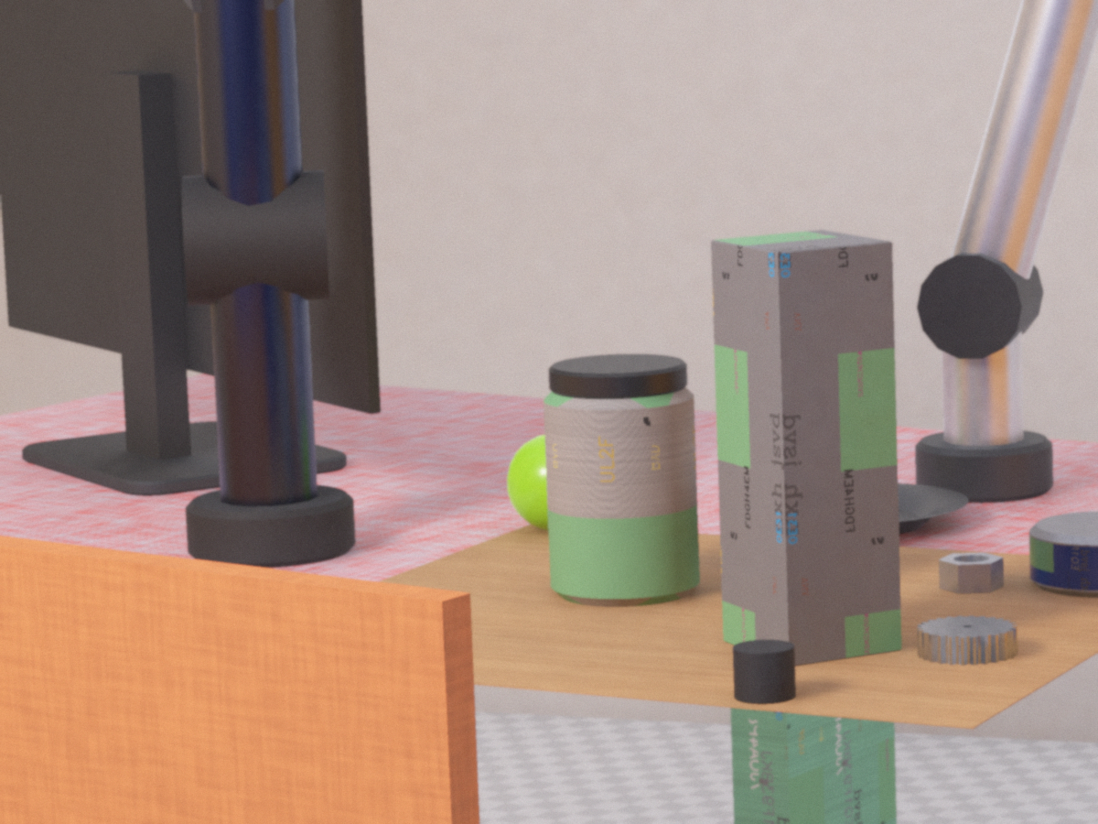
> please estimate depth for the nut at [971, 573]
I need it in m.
It's 2.09 metres away.
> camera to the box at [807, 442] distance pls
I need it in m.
It's about 1.92 metres away.
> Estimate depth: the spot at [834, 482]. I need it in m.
Somewhere near 1.93 metres.
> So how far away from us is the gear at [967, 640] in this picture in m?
1.92 metres.
